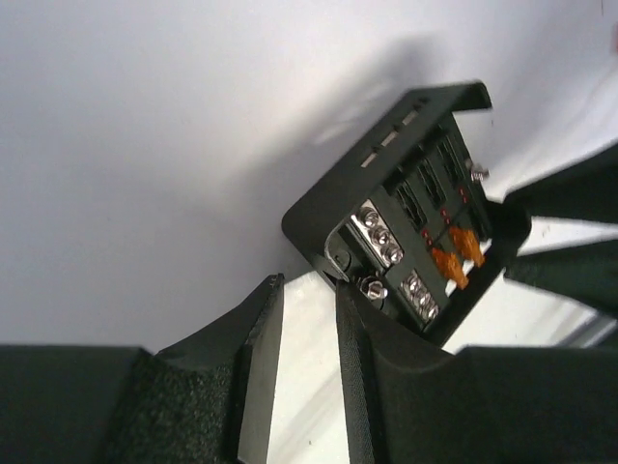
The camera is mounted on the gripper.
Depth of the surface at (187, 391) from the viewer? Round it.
5 centimetres
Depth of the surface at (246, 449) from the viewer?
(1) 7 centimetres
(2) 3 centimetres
1
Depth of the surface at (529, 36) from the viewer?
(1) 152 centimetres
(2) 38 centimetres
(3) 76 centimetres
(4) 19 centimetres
4
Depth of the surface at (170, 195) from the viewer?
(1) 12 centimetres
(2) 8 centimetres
1
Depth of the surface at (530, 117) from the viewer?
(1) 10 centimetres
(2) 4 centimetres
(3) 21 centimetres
3
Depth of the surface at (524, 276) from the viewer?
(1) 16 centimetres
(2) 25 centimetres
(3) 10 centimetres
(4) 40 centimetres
1
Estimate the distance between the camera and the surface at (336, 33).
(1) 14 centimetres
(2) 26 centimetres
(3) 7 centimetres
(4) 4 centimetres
1
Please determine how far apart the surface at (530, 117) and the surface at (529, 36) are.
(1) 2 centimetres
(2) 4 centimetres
2
